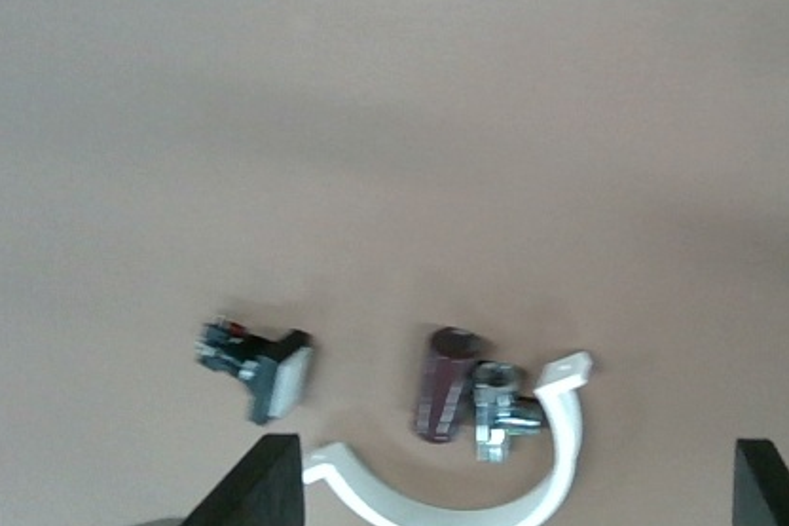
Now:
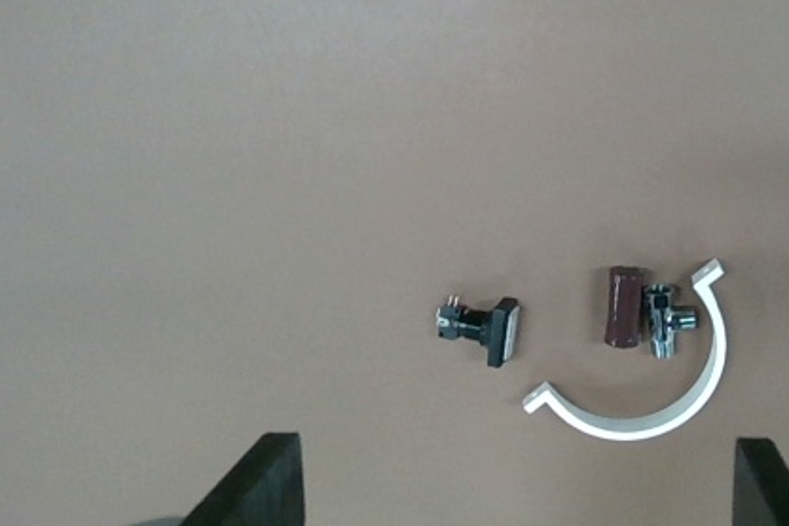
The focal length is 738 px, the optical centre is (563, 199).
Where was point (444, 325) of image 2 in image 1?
[204, 353]
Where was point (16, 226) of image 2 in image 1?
out of view
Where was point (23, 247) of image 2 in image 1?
out of view
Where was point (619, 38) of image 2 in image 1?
[496, 8]
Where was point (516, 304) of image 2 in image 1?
[308, 344]
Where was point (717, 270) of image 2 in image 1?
[579, 374]
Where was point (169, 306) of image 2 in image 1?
out of view
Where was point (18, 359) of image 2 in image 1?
out of view
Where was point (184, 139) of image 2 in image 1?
out of view
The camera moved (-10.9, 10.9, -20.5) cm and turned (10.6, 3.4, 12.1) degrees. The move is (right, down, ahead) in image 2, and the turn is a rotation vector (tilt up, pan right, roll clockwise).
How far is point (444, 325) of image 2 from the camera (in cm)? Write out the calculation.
Same point in image 1: (204, 353)
Lens distortion: small
Corrected for the turn = (204, 353) rotated by (-10.6, -3.4, -12.1) degrees = (181, 596)
Parallax in y = 596 − 325 = 271 px
Pixels from centre = 596 − 199 = 397 px
Depth = (focal length × move down − pixels from centre × move ahead) / parallax = (738 × 10.9 − 397 × (-20.5)) / 271 = (8044.2 − (-8138.5)) / 271 = 16182.7 / 271 = 59.7 cm
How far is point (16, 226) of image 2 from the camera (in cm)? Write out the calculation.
Same point in image 1: out of view, so can't triangulate
Depth by eye ≈ 61.0 cm
